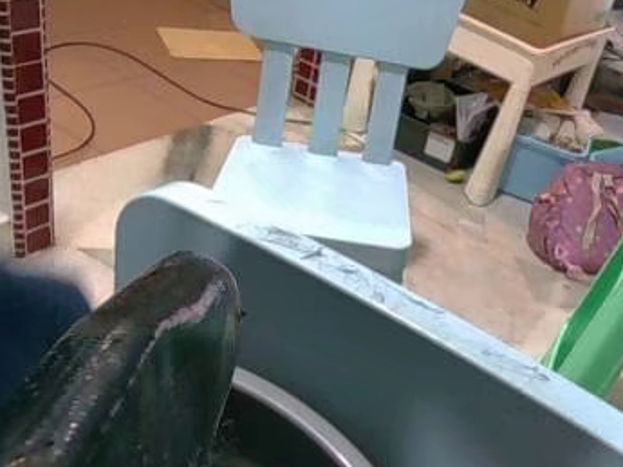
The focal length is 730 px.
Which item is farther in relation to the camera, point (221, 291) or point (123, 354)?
point (221, 291)

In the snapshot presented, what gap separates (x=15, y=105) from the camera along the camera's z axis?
1.152m

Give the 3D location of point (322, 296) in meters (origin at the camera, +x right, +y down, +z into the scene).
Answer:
(0.006, 0.032, 0.370)

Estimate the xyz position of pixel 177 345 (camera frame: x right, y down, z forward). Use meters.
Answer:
(-0.014, 0.012, 0.079)

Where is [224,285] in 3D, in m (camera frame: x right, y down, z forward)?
(-0.011, 0.007, 0.096)

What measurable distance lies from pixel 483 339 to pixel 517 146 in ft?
4.731

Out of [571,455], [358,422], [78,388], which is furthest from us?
[358,422]

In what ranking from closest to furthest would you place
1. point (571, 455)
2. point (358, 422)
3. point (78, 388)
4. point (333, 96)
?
point (78, 388)
point (571, 455)
point (358, 422)
point (333, 96)

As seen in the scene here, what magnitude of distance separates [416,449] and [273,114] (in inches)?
35.22

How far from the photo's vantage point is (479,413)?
1.108 feet

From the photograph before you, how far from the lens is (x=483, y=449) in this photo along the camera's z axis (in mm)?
342

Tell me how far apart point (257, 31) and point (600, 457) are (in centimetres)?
96.3

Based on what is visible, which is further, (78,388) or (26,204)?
(26,204)

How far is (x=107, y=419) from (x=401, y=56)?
1.131 meters

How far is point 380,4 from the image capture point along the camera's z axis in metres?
1.122

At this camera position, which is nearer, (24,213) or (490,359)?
(490,359)

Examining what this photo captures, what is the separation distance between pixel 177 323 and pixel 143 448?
0.013 m

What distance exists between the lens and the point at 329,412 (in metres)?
0.390

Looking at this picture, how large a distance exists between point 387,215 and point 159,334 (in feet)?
3.374

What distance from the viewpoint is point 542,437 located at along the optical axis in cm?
32.2

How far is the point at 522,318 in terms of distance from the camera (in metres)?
1.425

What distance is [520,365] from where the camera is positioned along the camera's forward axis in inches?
13.29

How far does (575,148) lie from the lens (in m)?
1.703
